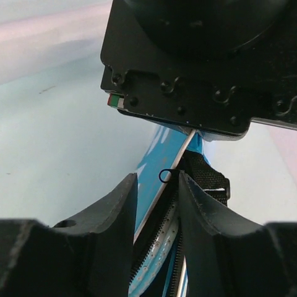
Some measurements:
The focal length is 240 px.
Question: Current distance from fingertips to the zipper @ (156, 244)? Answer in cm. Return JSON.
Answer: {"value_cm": 3.9}

